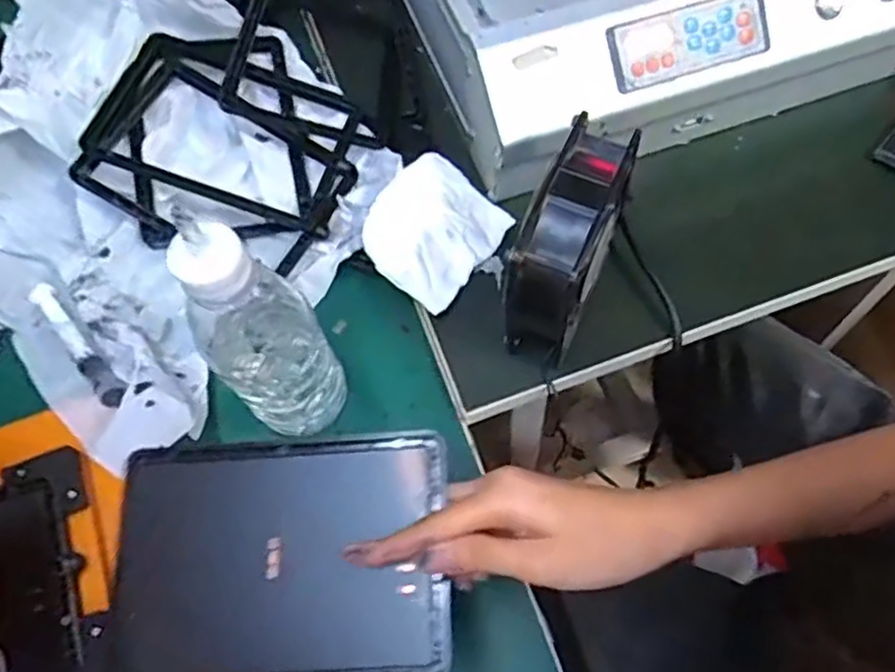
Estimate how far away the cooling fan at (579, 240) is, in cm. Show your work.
Edge pixels: (605, 134), (516, 352)
Actual size ≈ 15.1 cm
Apparent size = √((605 - 516)² + (352 - 134)²) = 235 px
Focal length ≈ 690 px
Depth = focal length · actual size / apparent size = 690 · 15.1 / 235 = 44.3 cm
